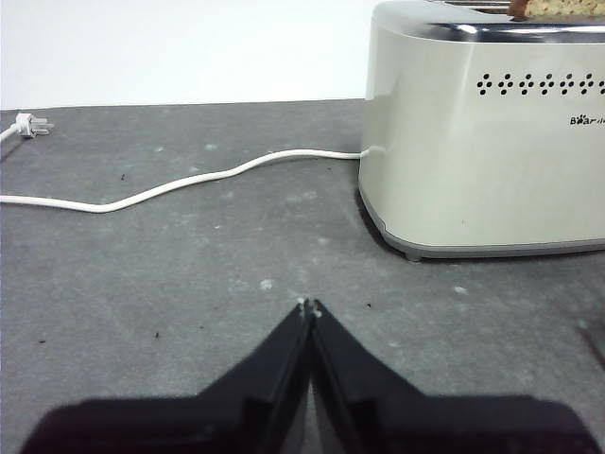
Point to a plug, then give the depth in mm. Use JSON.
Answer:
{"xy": [29, 125], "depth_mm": 588}

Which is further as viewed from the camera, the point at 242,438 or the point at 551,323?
the point at 551,323

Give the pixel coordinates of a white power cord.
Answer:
(180, 182)

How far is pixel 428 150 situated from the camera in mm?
296

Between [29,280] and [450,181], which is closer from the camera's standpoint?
[450,181]

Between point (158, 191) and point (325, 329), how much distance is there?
1.245 feet

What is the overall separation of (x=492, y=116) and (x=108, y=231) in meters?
0.330

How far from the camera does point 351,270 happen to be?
1.128ft

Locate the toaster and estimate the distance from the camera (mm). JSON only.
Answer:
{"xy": [491, 132], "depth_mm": 284}

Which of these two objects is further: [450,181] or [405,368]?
[450,181]

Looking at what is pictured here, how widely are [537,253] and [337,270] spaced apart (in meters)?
0.162

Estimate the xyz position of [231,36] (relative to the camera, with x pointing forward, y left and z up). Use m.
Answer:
(0.687, 0.125, 0.304)

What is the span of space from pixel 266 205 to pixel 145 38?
416mm

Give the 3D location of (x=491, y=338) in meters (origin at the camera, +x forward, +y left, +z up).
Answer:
(0.284, -0.120, -0.073)

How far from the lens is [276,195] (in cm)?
45.2

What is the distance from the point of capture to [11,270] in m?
0.341

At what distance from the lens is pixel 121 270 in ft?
1.121

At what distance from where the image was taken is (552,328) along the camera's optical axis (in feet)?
0.960

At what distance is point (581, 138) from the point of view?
0.291 metres

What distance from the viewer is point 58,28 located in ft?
2.105
